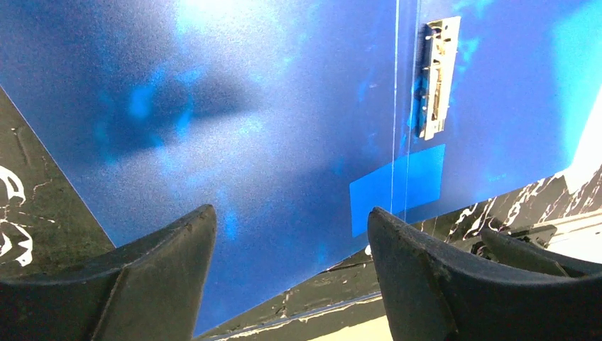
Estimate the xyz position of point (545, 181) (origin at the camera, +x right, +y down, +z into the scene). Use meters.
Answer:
(0.359, 0.011, 0.435)

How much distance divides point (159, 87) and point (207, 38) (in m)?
0.041

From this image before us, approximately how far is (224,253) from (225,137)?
10.9cm

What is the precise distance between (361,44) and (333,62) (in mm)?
25

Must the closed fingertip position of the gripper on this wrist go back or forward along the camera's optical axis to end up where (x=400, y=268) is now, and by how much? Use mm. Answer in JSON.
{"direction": "back", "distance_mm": 45}

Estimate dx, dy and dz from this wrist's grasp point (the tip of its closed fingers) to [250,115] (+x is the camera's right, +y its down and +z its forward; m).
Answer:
(-0.029, -0.058, 0.066)

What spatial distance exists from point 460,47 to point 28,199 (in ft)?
1.094

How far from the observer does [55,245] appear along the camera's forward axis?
20.8 centimetres

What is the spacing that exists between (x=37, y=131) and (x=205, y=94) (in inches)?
3.75

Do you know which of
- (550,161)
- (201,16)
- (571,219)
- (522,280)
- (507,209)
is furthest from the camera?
(571,219)

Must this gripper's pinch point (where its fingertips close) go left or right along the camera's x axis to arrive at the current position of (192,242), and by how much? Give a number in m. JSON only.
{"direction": "left", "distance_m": 0.037}

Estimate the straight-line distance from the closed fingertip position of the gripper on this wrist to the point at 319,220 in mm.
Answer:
149

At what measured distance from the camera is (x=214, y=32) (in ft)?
0.591

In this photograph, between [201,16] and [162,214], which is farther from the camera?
[162,214]

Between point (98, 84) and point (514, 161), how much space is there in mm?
428

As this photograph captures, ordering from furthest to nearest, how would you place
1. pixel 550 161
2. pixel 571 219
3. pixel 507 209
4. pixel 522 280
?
pixel 571 219
pixel 507 209
pixel 550 161
pixel 522 280

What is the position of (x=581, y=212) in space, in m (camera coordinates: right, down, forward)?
(0.512, 0.069, 0.543)

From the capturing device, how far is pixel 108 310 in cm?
6.5

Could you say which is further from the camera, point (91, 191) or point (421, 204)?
point (421, 204)

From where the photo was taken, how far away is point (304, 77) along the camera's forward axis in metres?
0.216

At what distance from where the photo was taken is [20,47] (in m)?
0.151

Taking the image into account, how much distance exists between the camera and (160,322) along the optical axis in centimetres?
9.0

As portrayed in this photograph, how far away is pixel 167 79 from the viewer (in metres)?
0.184

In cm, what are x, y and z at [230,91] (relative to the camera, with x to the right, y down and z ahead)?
(-4.3, -5.4, 20.2)

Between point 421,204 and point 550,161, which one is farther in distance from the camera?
point 550,161

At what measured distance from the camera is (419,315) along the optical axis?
0.088 meters

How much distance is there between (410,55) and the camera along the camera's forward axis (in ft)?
0.789
